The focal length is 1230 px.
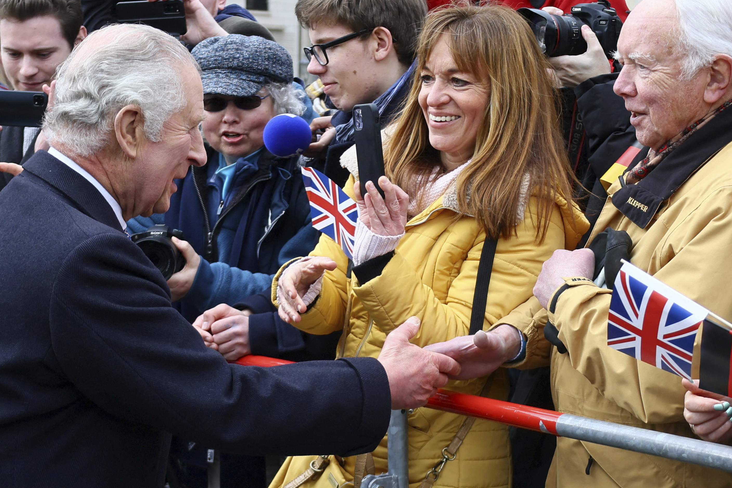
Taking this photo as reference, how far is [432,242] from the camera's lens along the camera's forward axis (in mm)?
2961

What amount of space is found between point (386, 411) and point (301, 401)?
0.18 m

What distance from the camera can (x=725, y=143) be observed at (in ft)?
8.81

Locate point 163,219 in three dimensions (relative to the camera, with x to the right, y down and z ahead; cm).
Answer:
(-66, -8, 403)

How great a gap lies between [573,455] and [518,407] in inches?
11.4

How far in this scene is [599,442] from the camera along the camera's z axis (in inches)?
94.1

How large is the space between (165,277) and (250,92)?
3.63 feet

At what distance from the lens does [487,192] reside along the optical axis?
9.51 feet

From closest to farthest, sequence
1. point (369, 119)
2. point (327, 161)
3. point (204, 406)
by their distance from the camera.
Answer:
point (204, 406) < point (369, 119) < point (327, 161)

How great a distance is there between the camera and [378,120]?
3380mm

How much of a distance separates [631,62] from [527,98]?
1.02 feet

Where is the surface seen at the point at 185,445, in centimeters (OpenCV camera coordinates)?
(-58, 65, 398)

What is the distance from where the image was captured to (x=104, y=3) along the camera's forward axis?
4.86 m

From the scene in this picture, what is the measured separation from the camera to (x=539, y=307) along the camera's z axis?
114 inches

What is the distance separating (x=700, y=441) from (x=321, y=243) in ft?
4.13

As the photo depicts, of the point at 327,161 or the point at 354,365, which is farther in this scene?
the point at 327,161

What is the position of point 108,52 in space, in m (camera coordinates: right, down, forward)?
(-0.54, -0.41, 2.60)

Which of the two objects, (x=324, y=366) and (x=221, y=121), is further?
(x=221, y=121)

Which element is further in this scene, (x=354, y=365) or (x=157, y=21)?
(x=157, y=21)

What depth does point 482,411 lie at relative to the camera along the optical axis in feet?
8.67

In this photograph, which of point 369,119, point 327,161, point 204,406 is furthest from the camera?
point 327,161

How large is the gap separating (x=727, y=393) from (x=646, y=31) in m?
0.99

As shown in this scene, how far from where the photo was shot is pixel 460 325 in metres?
2.84
